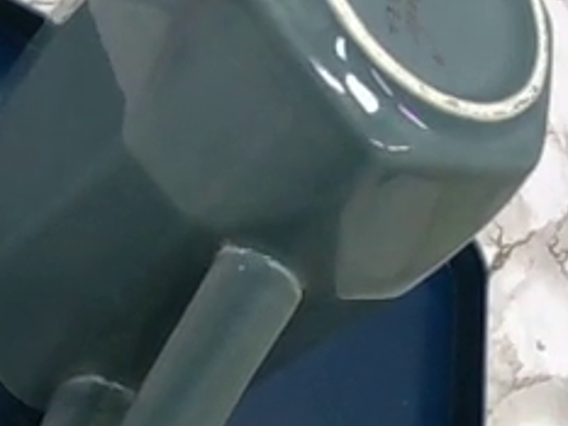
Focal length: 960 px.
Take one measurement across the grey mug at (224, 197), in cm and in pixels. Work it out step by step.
Physical size ≈ 6.2 cm
Opposite edges: (61, 21), (333, 313)
Size in pixels = √((333 - 61)² + (313 - 21)²) = 399 px
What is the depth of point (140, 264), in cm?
14.2
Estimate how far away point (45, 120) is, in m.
0.15
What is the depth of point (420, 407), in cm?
26.3
